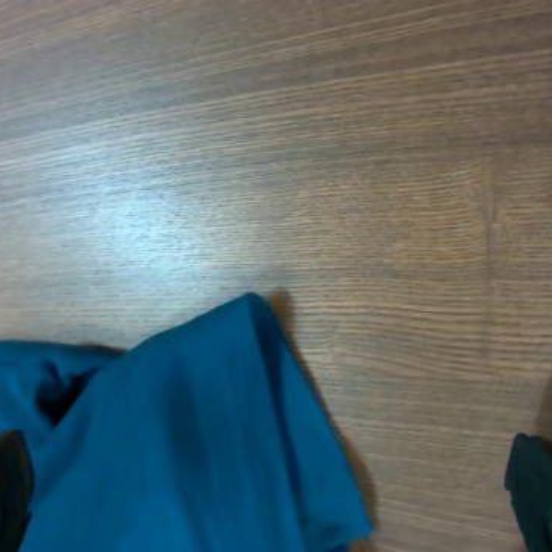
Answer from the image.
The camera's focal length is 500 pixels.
How far forward along the approach axis does the dark garment seen at <187, 454> sit relative to the gripper's fingertips?
A: 12.6 cm B: 7.4 cm
Answer:
A
left or right of the gripper, the dark garment seen at <187, 454>?
A: left B: right
Answer:
A
